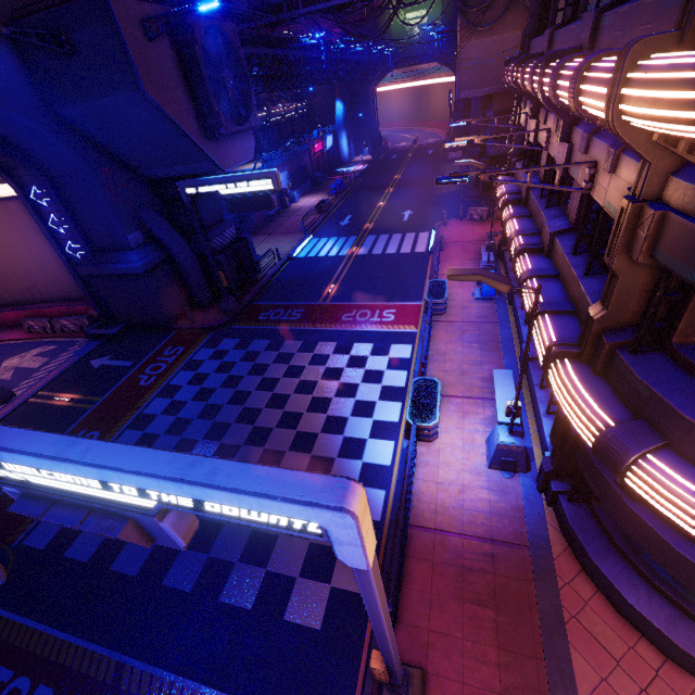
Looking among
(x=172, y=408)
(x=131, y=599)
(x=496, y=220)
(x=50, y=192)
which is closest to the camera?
(x=131, y=599)

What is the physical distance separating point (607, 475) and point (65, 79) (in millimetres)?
21744

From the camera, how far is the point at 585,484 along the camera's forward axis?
8.44m

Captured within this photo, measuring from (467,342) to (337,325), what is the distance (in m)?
6.63

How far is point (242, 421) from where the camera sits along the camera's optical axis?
13.7 meters

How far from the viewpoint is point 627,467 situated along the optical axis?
17.1 feet

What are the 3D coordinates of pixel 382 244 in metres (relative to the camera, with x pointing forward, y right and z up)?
(26.25, 2.67, 7.75)

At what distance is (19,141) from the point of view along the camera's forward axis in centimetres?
1513

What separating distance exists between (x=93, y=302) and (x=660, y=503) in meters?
26.4

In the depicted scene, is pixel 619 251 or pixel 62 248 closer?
pixel 619 251

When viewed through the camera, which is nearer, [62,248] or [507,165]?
[507,165]

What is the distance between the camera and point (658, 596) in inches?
270

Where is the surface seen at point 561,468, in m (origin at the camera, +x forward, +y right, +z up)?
(8.80, 5.43, -3.07)

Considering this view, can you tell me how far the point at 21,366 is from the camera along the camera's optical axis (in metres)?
19.8

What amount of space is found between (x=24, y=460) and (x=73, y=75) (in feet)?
55.6

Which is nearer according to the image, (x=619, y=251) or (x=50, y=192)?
(x=619, y=251)

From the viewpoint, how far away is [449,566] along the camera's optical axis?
335 inches

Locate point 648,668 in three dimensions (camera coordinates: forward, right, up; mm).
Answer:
(6648, 5765, -6139)

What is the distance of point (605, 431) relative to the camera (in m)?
5.52

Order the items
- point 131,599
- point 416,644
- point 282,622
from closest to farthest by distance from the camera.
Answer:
point 416,644, point 282,622, point 131,599

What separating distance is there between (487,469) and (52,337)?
85.3ft

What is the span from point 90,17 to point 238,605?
1929cm

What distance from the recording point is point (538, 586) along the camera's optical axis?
7902 mm
